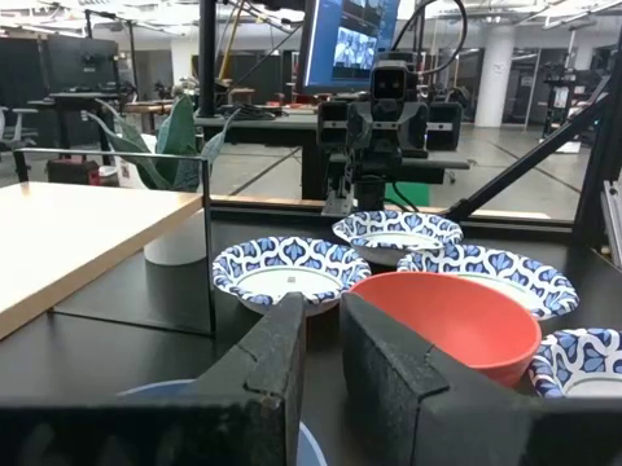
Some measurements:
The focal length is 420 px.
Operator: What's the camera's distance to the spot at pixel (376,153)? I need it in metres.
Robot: approximately 0.711 m
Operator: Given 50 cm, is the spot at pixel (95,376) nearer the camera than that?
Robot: yes
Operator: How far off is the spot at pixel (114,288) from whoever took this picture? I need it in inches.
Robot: approximately 20.2 in
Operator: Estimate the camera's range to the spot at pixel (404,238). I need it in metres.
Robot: approximately 0.647 m
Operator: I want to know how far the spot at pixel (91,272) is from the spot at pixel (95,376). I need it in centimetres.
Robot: approximately 17.2 cm
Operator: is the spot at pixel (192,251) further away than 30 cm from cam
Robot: yes
